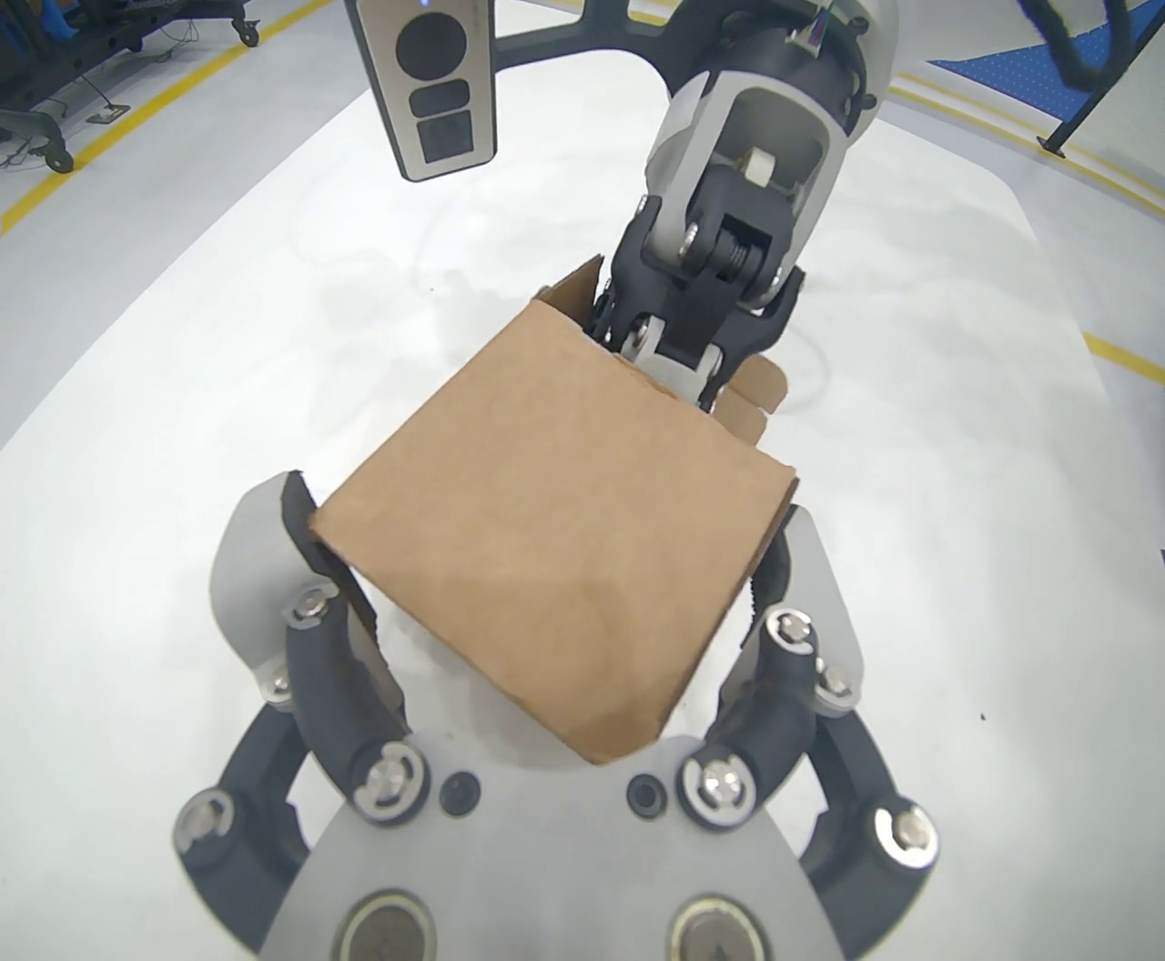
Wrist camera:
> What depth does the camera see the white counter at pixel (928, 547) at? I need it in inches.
7.8
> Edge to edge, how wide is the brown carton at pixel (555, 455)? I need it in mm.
84
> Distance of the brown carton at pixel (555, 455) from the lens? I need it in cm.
9.9
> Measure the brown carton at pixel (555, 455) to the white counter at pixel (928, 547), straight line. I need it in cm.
20.7
